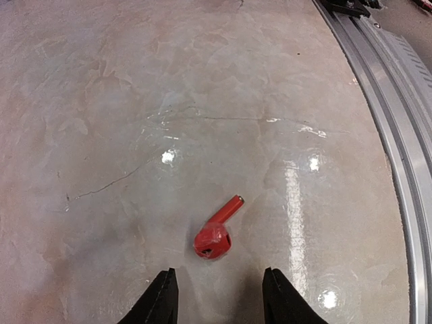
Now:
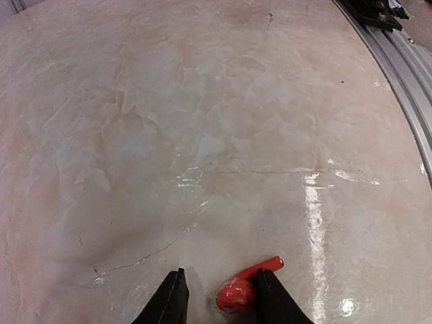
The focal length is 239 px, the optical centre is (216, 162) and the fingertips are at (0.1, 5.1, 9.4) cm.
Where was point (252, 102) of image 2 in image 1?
[212, 67]
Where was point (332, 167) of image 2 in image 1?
[279, 116]
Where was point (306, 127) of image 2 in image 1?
[258, 86]
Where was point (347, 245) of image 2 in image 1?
[290, 181]
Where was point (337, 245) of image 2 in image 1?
[279, 179]
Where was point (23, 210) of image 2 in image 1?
[12, 156]
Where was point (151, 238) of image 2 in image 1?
[117, 168]
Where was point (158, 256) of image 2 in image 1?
[121, 182]
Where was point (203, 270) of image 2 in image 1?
[159, 193]
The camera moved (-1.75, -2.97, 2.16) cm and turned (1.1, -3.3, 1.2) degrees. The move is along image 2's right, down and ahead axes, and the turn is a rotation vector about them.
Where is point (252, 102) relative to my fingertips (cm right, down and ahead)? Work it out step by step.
Match in image 1: (212, 67)
Lens distortion: too large to triangulate
Depth by eye ≈ 14.9 cm
Right of the camera ≈ 2.3 cm
Down from the camera ≈ -3.9 cm
Offset = (right, down, depth) - fingertips = (2.3, -3.9, 14.9) - (0.1, 5.1, 9.4) = (2.2, -9.0, 5.5) cm
Between the fingers? no
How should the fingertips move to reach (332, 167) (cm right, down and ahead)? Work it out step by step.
Match in image 1: (279, 116)
Lens distortion: significant, but it mostly cancels in the depth
Without the rotation = (279, 116) rotated by (-1.1, 3.3, -1.2) degrees = (293, 119)
Shift in y = 119 - 167 = -48 px
Pixels from centre = 119 - 162 = -43 px
Depth = (focal length × move down - pixels from centre × move ahead) / shift = (239 × (-2.97) - (-43) × 2.16) / (-48) = (-709.83 - (-92.88)) / (-48) = -616.95 / (-48) = 12.9 cm
Right of the camera ≈ 6.8 cm
Down from the camera ≈ 0.3 cm
Offset = (right, down, depth) - fingertips = (6.8, 0.3, 12.9) - (0.1, 5.1, 9.4) = (6.7, -4.8, 3.5) cm
Between the fingers? no
